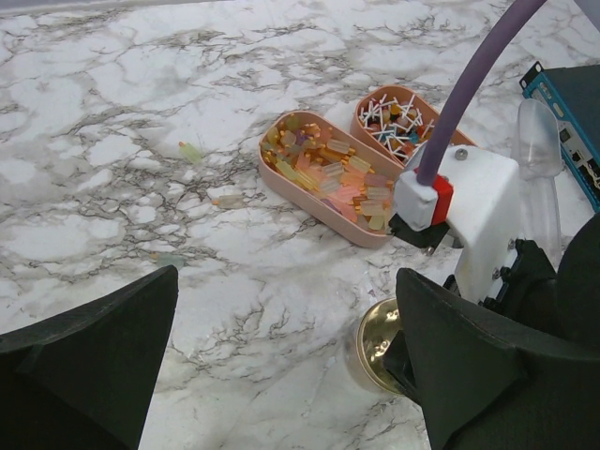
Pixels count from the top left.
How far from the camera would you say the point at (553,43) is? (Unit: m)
About 0.636 m.
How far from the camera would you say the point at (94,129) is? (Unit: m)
About 0.447 m from the camera.
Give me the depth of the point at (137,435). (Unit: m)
About 0.113 m from the camera.
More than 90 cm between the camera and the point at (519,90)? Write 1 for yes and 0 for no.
0
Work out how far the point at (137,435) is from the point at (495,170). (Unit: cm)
My estimate is 17.3 cm.
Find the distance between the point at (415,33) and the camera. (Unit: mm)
I'd say 598 mm.
